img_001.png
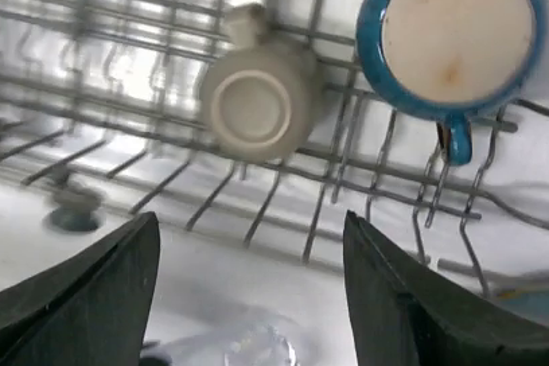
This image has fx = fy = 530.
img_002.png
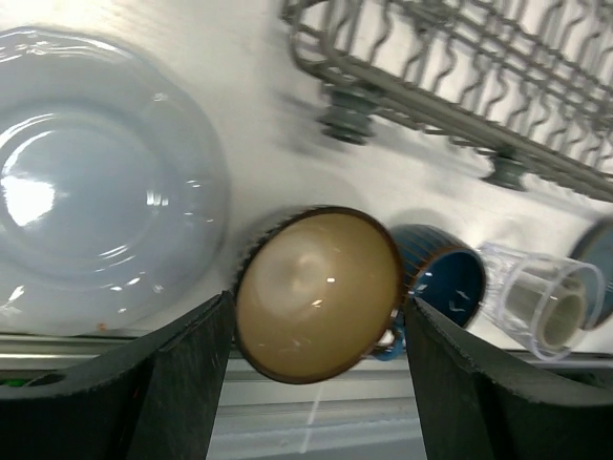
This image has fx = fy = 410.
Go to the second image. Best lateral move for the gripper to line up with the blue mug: right.
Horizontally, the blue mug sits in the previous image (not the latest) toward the right.
